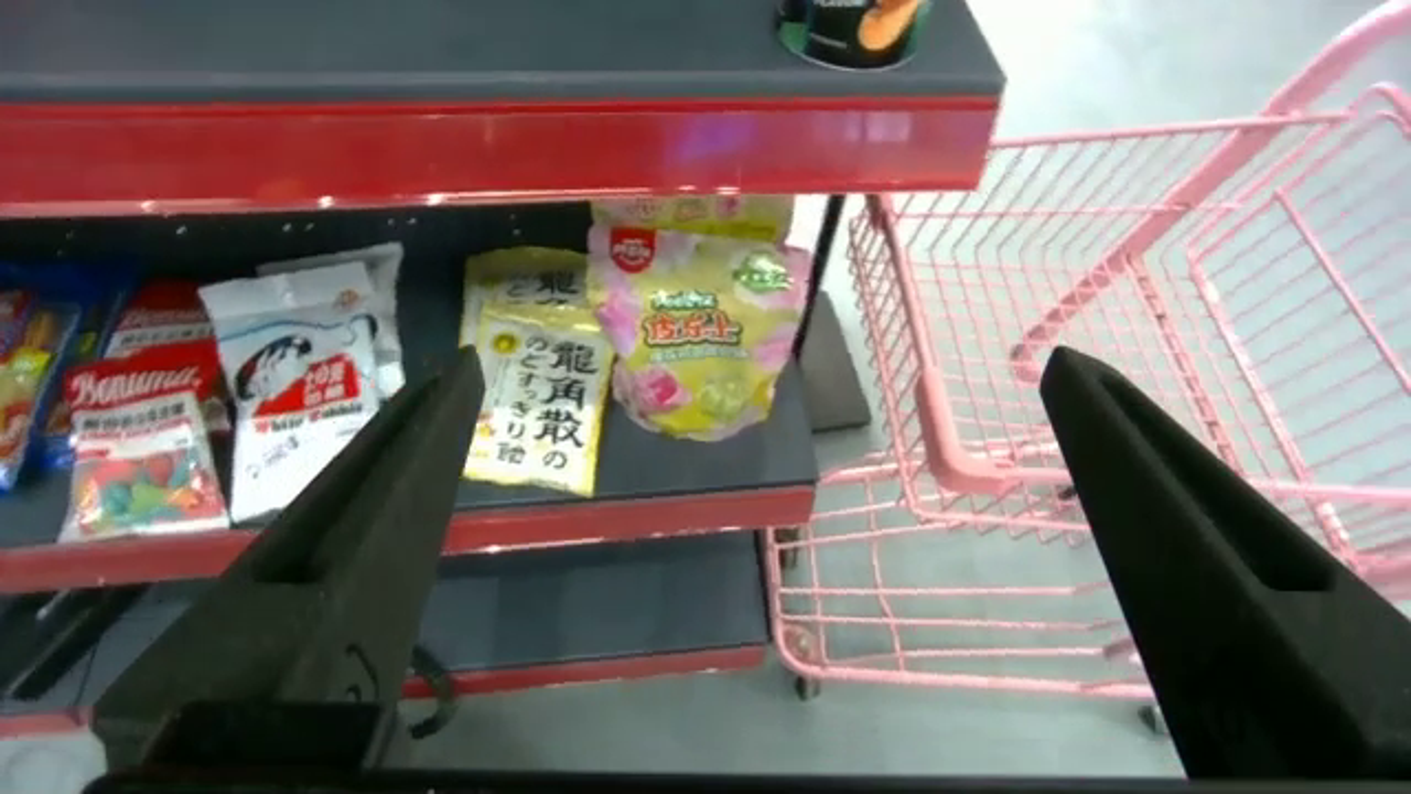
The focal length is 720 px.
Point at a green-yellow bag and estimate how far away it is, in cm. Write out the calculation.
Pixel: (706, 320)
Edge pixels: (599, 326), (790, 347)
Apparent size = √((790 - 599)² + (347 - 326)²) = 192 px
Actual size ≈ 15.8 cm
Depth = focal length · actual size / apparent size = 720 · 15.8 / 192 = 59.2 cm
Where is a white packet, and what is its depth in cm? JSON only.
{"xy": [298, 378], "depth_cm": 63.8}
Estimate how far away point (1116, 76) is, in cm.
202.9
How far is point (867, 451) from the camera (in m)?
1.283
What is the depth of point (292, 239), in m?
0.725
